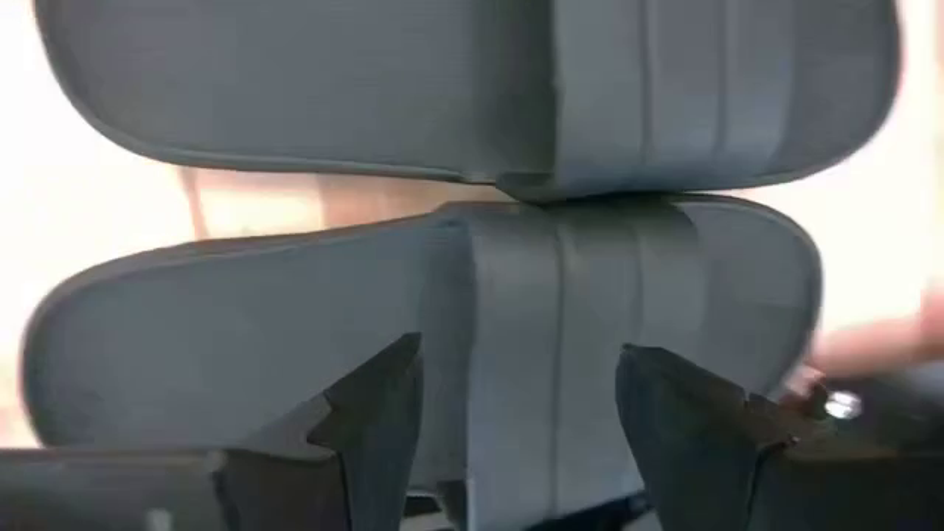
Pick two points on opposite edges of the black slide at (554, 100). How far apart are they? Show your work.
True size ~ 24.2 cm
Endpoints: (73, 100), (891, 100)
Size in the image = 891 - 73 = 818 px
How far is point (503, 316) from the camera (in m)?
0.118
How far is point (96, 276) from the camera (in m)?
0.135
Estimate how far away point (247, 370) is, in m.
0.145
